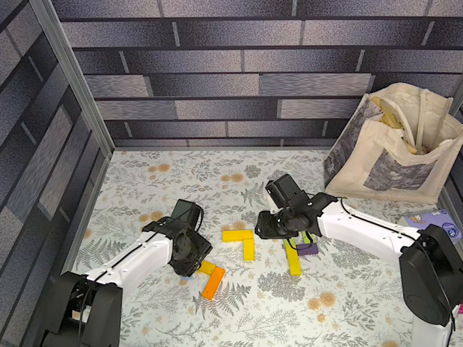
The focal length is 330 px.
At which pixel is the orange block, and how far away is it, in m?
(212, 285), 0.908 m
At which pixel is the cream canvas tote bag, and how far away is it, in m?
(400, 142), 0.874 m
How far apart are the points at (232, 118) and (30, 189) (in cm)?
64.0
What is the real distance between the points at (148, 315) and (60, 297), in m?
0.447
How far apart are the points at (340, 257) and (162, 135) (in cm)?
74.8
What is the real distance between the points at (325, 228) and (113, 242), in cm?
66.3
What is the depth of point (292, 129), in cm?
122.1
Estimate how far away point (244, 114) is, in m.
1.167
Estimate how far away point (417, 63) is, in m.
1.022
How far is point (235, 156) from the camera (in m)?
1.221
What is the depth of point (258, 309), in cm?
87.1
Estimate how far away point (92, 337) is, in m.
0.438
